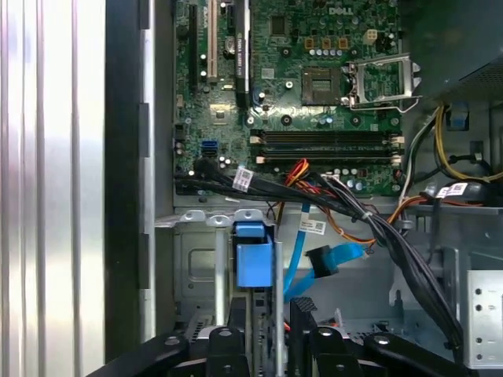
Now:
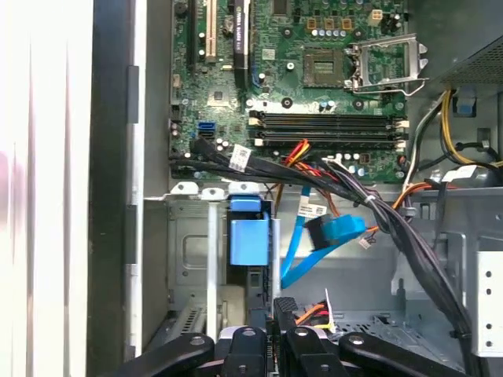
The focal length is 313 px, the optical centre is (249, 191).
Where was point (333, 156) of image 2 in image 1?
[332, 172]
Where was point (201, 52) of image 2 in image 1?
[203, 73]
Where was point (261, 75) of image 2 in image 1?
[261, 94]
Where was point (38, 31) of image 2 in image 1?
[44, 54]
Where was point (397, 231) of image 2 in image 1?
[393, 246]
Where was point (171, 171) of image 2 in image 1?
[176, 188]
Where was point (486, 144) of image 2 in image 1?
[479, 157]
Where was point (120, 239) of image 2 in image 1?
[134, 266]
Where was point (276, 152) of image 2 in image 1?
[276, 169]
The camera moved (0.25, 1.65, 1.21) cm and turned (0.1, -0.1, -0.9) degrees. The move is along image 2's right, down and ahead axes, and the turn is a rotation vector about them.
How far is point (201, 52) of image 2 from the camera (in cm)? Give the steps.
Match in image 1: (203, 73)
Lens distortion: small
Corrected for the turn = (203, 73) rotated by (-0.1, 0.1, 0.9) degrees = (205, 73)
Parallax in y = 73 − 52 = 21 px
Pixels from centre = 73 − 191 = -118 px
Depth = (focal length × move down − pixels from centre × move ahead) ÷ parallax = (313 × 1.65 − (-118) × 1.21) ÷ 21 = (516.45 − (-142.78)) ÷ 21 = 659.23 ÷ 21 = 31.4 cm
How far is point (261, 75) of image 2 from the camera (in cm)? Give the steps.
Match in image 1: (261, 94)
Lens distortion: small
Corrected for the turn = (261, 94) rotated by (-0.1, 0.1, 0.9) degrees = (263, 95)
Parallax in y = 95 − 75 = 20 px
Pixels from centre = 95 − 191 = -96 px
Depth = (focal length × move down − pixels from centre × move ahead) ÷ parallax = (313 × 1.65 − (-96) × 1.21) ÷ 20 = (516.45 − (-116.16)) ÷ 20 = 632.61 ÷ 20 = 31.6 cm
